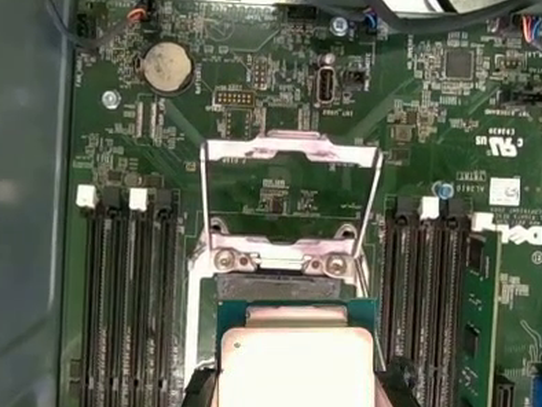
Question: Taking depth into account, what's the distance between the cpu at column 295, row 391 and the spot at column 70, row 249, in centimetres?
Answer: 12.3 cm

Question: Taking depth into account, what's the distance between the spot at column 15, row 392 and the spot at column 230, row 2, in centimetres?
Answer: 17.3 cm

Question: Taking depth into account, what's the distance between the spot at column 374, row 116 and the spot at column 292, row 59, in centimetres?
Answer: 4.2 cm

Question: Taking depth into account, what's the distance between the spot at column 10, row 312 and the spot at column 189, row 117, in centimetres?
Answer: 10.1 cm

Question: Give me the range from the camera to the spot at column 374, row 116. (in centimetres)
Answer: 23.0 cm

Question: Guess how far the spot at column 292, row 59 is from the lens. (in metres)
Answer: 0.228 m

